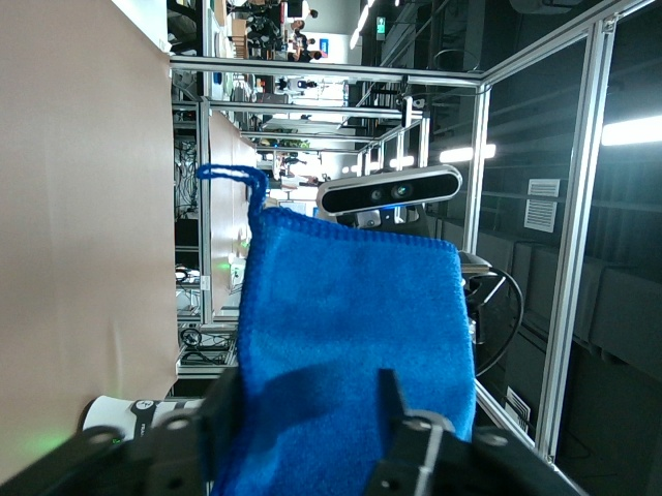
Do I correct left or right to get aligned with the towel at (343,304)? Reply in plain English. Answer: Right, that's it.
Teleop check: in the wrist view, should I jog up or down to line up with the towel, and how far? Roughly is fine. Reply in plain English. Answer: Just 4cm up.
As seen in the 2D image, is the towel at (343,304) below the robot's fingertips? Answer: No.
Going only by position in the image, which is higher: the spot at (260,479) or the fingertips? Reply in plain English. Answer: The fingertips are higher in the image.
